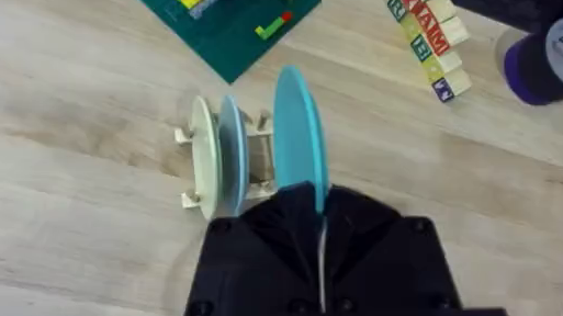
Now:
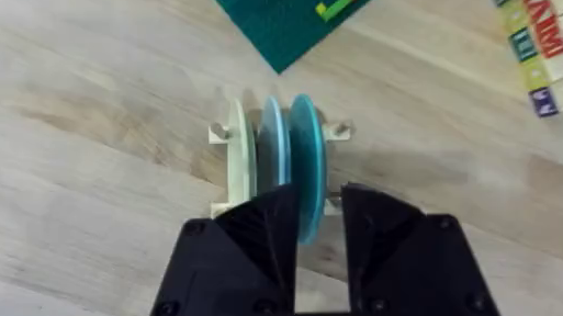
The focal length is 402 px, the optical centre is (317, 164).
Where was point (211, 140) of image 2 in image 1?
[177, 141]
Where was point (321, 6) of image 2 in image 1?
[259, 28]
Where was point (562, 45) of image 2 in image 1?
[446, 44]
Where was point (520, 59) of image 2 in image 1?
[421, 59]
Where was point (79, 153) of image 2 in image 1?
[60, 162]
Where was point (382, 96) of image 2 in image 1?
[317, 95]
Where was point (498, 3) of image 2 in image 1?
[398, 19]
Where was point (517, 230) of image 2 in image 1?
[438, 193]
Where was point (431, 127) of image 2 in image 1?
[359, 117]
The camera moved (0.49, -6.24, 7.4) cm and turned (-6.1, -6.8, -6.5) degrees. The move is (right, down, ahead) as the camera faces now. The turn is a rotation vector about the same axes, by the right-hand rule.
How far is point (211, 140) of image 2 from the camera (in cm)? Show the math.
In image 1: (177, 141)
Lens distortion: small
With the camera's turn undone = (177, 141) rotated by (6.1, 6.8, 6.5) degrees = (233, 86)
Parallax in y = 86 - 140 = -54 px
Pixels from centre = 86 - 164 = -78 px
Depth = (focal length * move down - pixels from centre * move ahead) / parallax = (402 * (-6.24) - (-78) * 7.4) / (-54) = (-2508.48 - (-577.2)) / (-54) = -1931.28 / (-54) = 35.8 cm
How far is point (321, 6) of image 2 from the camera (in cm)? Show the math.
In image 1: (259, 28)
Lens distortion: small
With the camera's turn undone = (259, 28) rotated by (6.1, 6.8, 6.5) degrees = (324, -24)
Parallax in y = -24 - 6 = -30 px
Pixels from centre = -24 - 164 = -188 px
Depth = (focal length * move down - pixels from centre * move ahead) / parallax = (402 * (-6.24) - (-188) * 7.4) / (-30) = (-2508.48 - (-1391.2)) / (-30) = -1117.28 / (-30) = 37.2 cm
